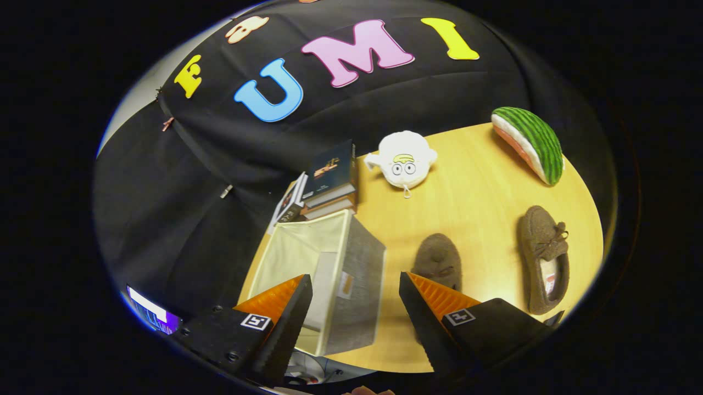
camera to pixel [448, 225] distance pls
Use inches. Roughly is fine.
approx. 14 inches
Camera-to-pixel [337, 104] range? Use inches. Roughly is fine.
approx. 26 inches
Depth to pixel [306, 137], please. Use inches. Roughly is fine.
approx. 31 inches
Please report the distance between the lens and pixel [345, 213]. Use inches. Roughly is fine.
approx. 11 inches
Pixel [276, 135] is further than pixel [419, 227] by how much? Use inches. Roughly is fine.
approx. 15 inches
How far do you reckon pixel [335, 118] is from pixel [448, 225]? Use inches. Roughly is fine.
approx. 26 inches
the depth at pixel [335, 118]? Use inches. Roughly is fine.
approx. 28 inches
